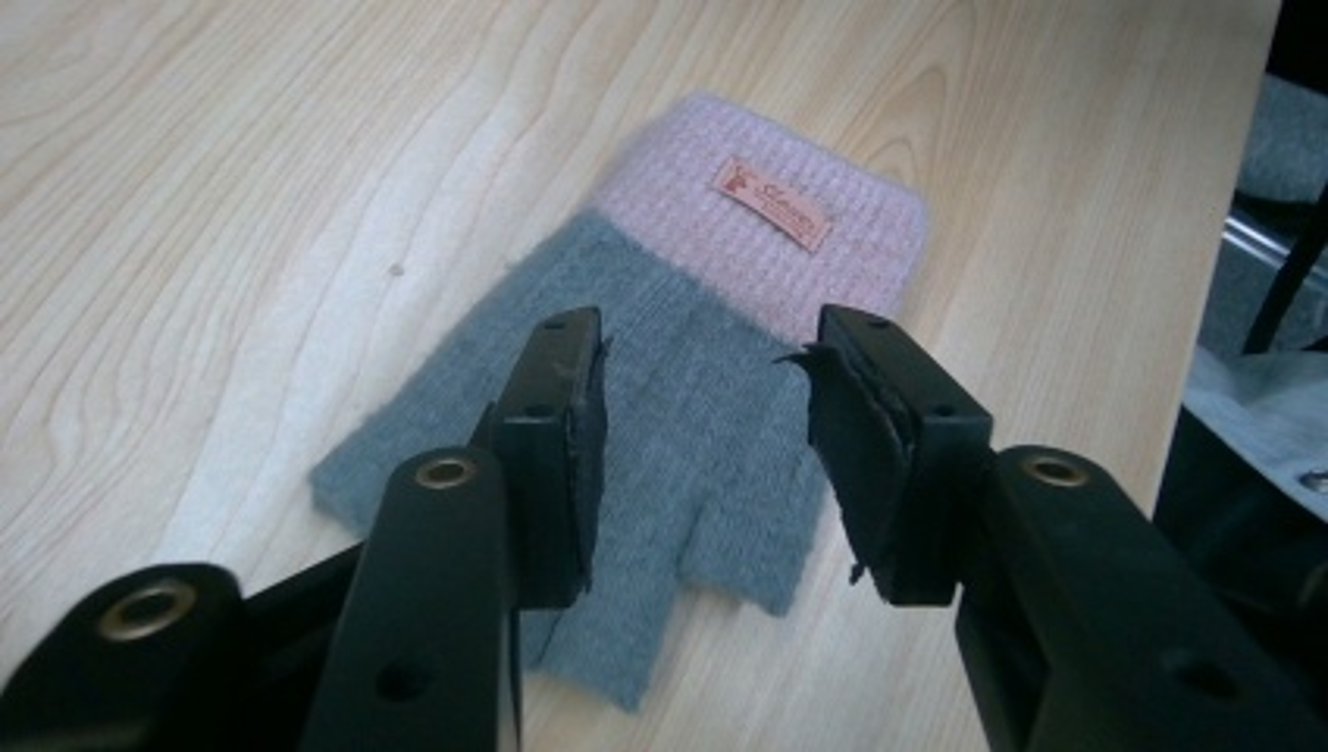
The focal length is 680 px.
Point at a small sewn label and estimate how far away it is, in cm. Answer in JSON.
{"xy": [753, 189], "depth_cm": 17.3}
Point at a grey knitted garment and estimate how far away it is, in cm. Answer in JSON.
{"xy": [706, 405], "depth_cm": 17.6}
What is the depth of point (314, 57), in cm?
21.3
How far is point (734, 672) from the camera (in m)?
0.175
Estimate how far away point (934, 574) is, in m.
0.085
